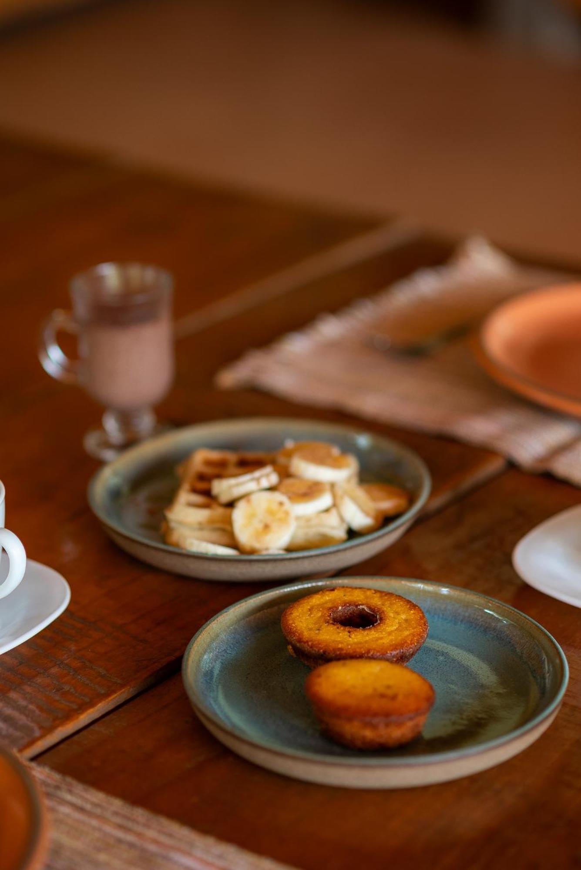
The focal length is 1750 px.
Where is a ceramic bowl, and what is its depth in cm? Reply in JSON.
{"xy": [453, 657], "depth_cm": 91.7}
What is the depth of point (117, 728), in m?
0.892
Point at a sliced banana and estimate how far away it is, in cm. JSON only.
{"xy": [323, 463], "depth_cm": 104.2}
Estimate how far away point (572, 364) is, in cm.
131.8
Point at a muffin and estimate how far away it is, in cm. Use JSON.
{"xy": [354, 626], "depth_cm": 89.9}
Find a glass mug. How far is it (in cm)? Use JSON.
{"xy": [116, 348], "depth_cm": 119.8}
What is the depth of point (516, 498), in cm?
112.6
